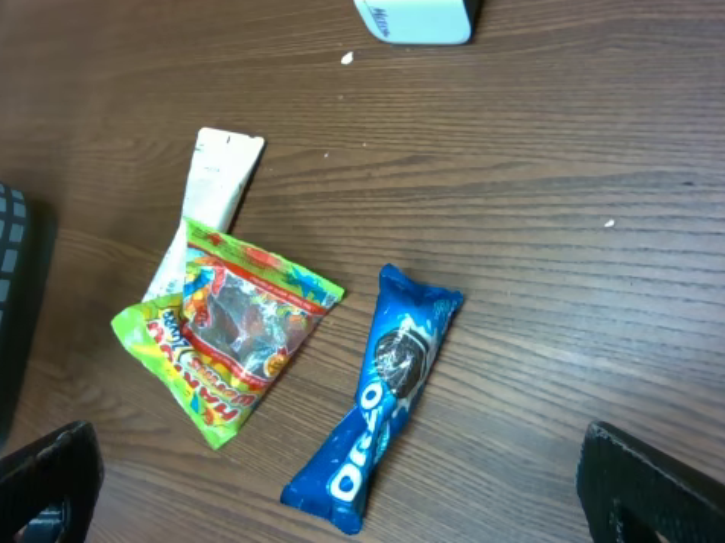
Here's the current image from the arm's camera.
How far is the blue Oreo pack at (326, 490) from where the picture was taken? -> 33.0cm.
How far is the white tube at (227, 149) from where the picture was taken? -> 47.3cm.
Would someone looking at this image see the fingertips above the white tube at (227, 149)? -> No.
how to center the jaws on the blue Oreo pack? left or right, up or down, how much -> 0.8cm left, 20.2cm down.
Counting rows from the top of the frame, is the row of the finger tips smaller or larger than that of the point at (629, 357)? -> Larger.
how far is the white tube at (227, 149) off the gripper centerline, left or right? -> 10.7cm left.
